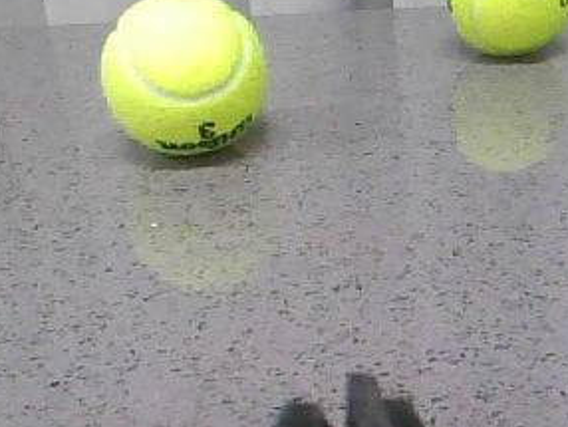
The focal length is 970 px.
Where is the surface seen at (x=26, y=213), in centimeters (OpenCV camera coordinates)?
(-10.2, 0.0, 39.4)

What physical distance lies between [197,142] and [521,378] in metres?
0.20

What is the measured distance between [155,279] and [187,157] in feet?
0.37

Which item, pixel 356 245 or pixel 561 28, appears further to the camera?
pixel 561 28

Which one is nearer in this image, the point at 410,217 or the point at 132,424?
the point at 132,424

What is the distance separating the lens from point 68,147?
1.506 ft

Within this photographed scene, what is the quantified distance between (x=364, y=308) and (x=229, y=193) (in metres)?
0.11

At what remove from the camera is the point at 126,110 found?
41.5cm

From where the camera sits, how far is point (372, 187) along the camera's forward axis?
1.270 ft

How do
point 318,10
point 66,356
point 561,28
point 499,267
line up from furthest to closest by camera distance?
point 318,10 > point 561,28 > point 499,267 > point 66,356

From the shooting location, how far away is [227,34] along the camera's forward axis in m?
0.41

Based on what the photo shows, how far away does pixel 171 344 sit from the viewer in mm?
293

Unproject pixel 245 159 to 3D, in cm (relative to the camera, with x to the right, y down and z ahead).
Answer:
(-1.7, -2.3, 42.6)

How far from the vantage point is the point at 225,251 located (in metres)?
0.35

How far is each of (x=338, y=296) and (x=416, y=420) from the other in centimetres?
20.2

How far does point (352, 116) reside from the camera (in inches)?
18.30

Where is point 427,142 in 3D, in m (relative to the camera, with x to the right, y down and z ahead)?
(0.063, -0.031, 0.426)

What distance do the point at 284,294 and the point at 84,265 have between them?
3.08 inches

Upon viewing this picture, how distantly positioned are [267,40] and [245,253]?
289 mm

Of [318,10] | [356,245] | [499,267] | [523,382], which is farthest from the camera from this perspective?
[318,10]

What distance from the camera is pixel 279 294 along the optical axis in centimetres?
31.4

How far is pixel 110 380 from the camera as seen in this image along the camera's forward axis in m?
0.28

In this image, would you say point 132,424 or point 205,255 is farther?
point 205,255
